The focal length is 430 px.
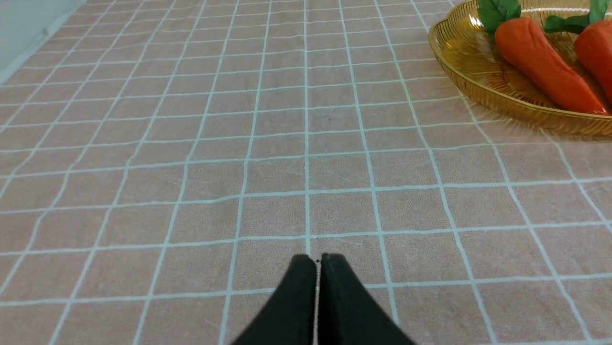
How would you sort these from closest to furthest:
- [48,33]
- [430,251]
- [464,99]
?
1. [430,251]
2. [464,99]
3. [48,33]

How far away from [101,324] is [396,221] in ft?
0.616

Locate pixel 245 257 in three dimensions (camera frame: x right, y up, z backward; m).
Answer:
(-0.039, -0.050, -0.272)

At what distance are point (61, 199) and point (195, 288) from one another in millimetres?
145

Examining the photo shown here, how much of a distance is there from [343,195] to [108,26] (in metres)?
0.452

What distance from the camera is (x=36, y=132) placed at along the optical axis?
39.7cm

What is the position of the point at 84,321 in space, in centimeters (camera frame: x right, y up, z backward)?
(-12.8, -8.2, -24.8)

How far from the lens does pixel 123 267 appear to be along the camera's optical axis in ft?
0.899

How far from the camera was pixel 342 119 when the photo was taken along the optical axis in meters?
0.380

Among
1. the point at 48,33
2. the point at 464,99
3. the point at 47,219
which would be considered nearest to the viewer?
the point at 47,219

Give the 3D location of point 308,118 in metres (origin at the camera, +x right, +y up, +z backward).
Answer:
(0.000, 0.053, -0.385)

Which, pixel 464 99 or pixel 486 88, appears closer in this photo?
pixel 486 88

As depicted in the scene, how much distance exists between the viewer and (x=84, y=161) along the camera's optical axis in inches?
14.16

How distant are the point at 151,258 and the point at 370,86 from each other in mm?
258

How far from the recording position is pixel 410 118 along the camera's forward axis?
37.5 centimetres

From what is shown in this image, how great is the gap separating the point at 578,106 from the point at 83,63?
504 mm

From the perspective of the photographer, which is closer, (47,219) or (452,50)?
(47,219)

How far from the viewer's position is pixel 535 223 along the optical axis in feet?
0.913

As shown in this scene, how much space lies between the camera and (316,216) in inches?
11.56

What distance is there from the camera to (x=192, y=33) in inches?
21.44

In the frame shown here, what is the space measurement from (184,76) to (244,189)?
0.664 feet

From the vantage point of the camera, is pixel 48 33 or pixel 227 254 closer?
pixel 227 254

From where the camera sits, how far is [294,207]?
30.1 centimetres
